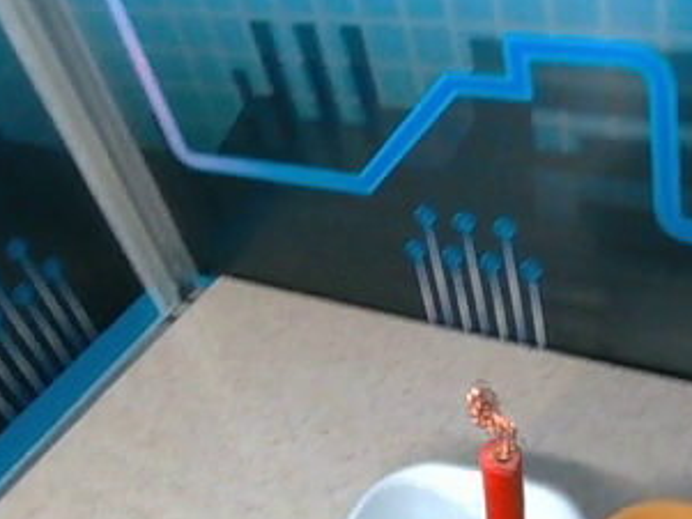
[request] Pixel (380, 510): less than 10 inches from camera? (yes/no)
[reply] No
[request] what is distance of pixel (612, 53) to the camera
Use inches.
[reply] It's 22.1 inches away.
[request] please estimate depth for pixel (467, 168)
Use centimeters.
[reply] About 69.4 centimeters from the camera.
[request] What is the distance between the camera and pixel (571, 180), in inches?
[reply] About 25.3 inches from the camera.
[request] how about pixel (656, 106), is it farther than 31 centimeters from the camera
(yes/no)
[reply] Yes
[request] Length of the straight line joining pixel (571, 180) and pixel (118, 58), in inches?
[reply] roughly 17.1 inches
